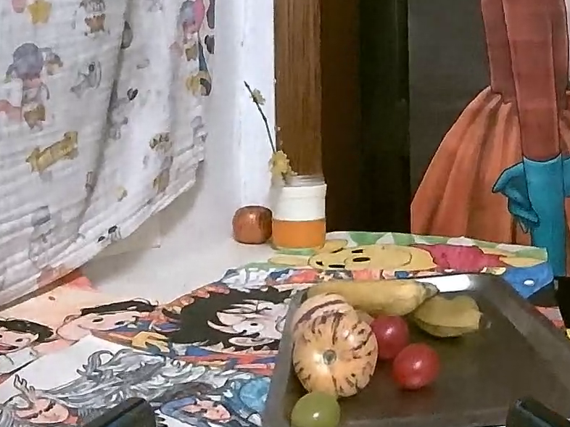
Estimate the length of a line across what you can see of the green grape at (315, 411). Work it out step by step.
Actual span ≈ 2.6 cm
Edge pixels: (293, 407), (340, 417)
Span in the image = √((340 - 293)² + (417 - 407)²) = 48 px
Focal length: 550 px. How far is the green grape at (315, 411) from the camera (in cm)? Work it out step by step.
Depth = focal length · actual span / span in the image = 550 · 2.6 / 48 = 29.8 cm
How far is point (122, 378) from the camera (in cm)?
34.3
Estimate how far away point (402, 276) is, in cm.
56.8
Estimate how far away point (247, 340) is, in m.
0.431
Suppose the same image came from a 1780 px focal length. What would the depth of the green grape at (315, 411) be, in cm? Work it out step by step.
Depth = focal length · actual span / span in the image = 1780 · 2.6 / 48 = 96.4 cm
